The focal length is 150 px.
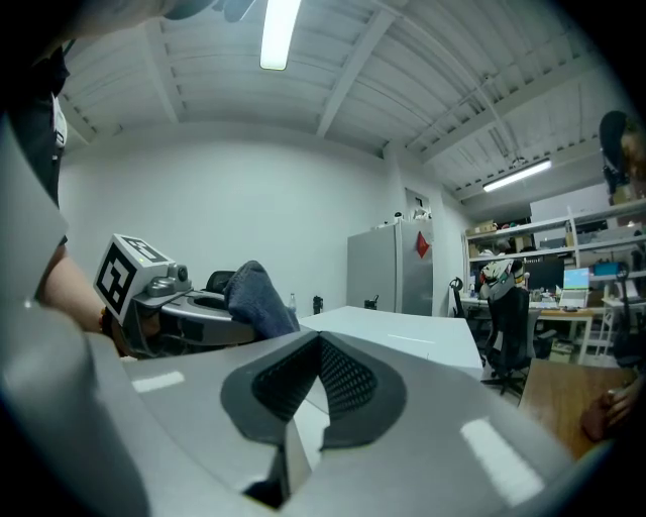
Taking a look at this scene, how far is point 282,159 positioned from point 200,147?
856mm

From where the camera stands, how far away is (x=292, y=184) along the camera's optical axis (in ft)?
4.431

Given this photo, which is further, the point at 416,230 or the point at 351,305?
the point at 351,305

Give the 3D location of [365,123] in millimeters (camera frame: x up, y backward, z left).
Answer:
(1623, -1467, -539)

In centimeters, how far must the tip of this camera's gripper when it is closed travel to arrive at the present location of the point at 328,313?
45.6

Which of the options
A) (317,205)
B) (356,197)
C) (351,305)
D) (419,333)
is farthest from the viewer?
(356,197)

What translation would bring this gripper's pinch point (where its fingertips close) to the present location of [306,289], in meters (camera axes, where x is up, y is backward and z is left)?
(-0.231, -1.201, 0.127)

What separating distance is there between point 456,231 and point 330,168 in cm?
260.0

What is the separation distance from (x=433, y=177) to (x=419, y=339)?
2.548m

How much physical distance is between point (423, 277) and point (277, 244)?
1.186 m

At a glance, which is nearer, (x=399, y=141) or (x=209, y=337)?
(x=209, y=337)

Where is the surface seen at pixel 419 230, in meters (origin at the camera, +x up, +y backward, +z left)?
(0.193, -1.007, -0.724)

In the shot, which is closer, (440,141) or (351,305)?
(351,305)

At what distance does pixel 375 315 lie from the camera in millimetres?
496

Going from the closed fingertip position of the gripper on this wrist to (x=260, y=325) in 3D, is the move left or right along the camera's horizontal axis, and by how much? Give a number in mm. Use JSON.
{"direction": "left", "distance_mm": 48}

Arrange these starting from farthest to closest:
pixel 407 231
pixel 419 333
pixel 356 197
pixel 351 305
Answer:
pixel 356 197
pixel 351 305
pixel 407 231
pixel 419 333

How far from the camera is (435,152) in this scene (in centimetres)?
153.9

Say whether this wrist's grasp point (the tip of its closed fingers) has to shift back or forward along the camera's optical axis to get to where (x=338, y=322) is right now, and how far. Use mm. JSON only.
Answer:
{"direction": "forward", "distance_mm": 328}

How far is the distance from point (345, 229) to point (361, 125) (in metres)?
1.373

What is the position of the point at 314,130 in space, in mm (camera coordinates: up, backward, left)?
(1509, -1516, 86)

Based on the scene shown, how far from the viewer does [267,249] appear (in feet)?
4.047

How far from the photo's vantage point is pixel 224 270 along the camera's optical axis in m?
1.101

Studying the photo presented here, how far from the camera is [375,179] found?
1.706 metres

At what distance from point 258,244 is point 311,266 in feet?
1.593

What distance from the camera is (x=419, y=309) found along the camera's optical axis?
0.952m

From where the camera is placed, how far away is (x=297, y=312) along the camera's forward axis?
49.76 inches

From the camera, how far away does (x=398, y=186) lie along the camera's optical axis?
1.583 m
